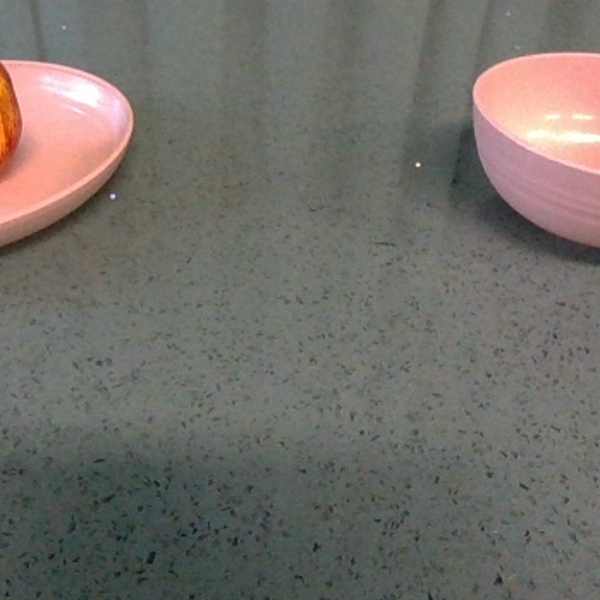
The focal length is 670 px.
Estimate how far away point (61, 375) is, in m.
0.252
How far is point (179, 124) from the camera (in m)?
0.425
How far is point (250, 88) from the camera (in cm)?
47.0
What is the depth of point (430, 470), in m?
0.218
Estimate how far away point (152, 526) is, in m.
0.202
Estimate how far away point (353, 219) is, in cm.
33.5
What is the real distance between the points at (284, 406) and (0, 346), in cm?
11.3
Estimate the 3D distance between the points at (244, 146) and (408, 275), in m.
0.140
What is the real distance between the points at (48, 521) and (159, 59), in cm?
37.7
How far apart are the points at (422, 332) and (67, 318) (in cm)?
14.4
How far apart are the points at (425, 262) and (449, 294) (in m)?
0.023
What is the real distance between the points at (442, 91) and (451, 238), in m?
0.183
